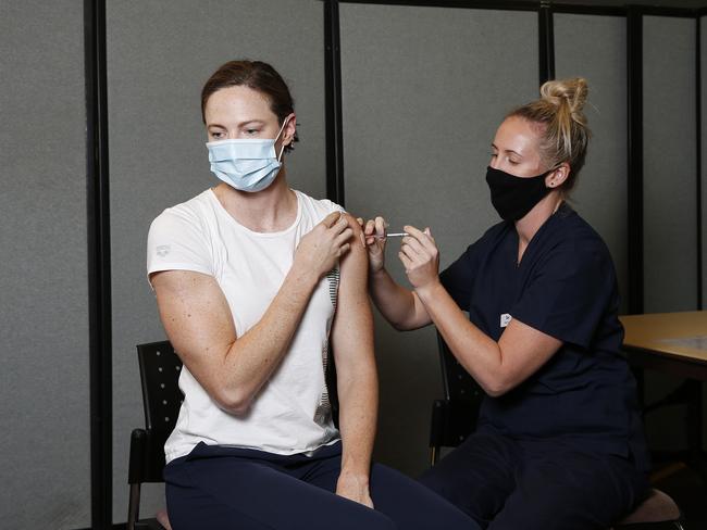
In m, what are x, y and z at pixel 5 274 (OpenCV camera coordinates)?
(-1.17, 0.03, 2.88)

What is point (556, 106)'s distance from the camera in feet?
6.49

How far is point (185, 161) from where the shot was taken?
3.03 meters

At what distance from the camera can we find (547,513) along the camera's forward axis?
1.66 m

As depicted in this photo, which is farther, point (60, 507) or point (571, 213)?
point (60, 507)

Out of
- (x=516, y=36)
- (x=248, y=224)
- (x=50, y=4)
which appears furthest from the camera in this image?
(x=516, y=36)

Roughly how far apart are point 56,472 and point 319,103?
1616 mm

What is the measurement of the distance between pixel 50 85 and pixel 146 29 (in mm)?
376

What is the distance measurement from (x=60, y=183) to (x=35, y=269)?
1.01 ft

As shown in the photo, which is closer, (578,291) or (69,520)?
(578,291)

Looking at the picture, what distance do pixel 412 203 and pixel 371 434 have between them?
1739 mm

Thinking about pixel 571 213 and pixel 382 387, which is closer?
pixel 571 213

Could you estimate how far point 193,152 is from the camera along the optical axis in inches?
120

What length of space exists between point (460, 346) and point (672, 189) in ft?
7.39

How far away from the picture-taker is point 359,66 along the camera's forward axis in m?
3.22

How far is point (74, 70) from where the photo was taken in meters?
2.91

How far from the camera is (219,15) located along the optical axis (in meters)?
3.04

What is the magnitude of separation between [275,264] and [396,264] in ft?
5.34

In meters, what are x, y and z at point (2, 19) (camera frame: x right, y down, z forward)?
(-1.16, -0.82, 2.83)

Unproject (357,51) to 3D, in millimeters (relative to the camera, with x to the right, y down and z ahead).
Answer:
(14, -804, 3213)

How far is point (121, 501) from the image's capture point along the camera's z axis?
9.84 ft

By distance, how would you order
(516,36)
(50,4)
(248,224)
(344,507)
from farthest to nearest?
(516,36), (50,4), (248,224), (344,507)

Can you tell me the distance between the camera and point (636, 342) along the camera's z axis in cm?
239
